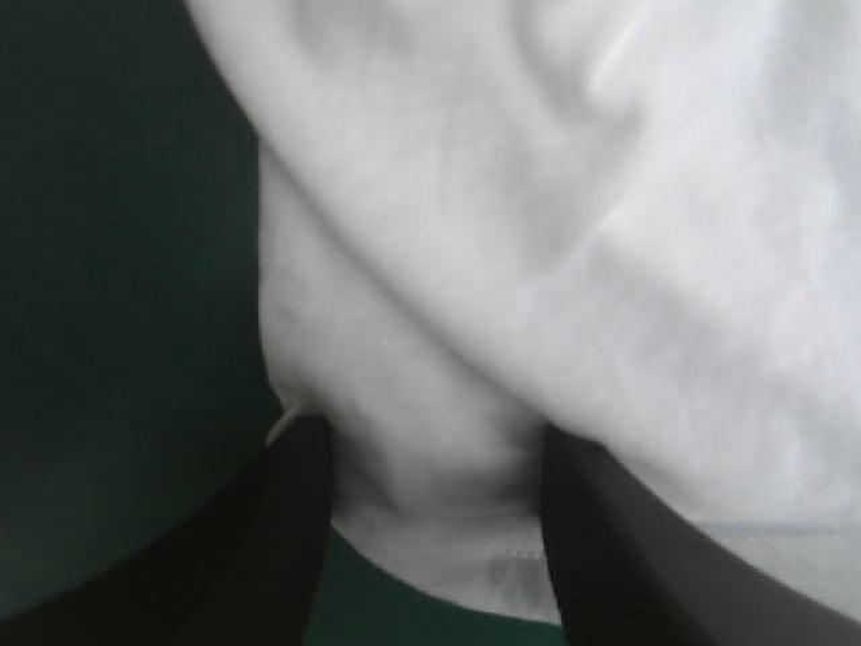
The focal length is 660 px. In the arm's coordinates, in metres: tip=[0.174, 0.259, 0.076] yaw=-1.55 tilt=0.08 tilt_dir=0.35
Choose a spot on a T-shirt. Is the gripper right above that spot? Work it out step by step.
T-shirt: at (444, 539)
Going straight down, the gripper lands at: (435, 466)
Error right in the picture ~ 0.002 m
Error up in the picture ~ -0.014 m
Picture right, in the arm's axes = (cos(yaw), sin(yaw)) = (cos(-1.55), sin(-1.55)) = (0.021, -1.000)
Picture up, in the arm's axes = (-sin(yaw), cos(yaw)) = (1.000, 0.021)
Move = error right * picture right + error up * picture up = 0.002 * (0.021, -1.000) + (-0.014) * (1.000, 0.021) = (-0.014, -0.002) m
Goal = tip + move = (0.174, 0.259) + (-0.014, -0.002) = (0.160, 0.257) m
Length of the move = sqrt((-0.014)**2 + (-0.002)**2) = 0.014 m
Lined up (within 0.02 m)? 0.014 < 0.02, so yes
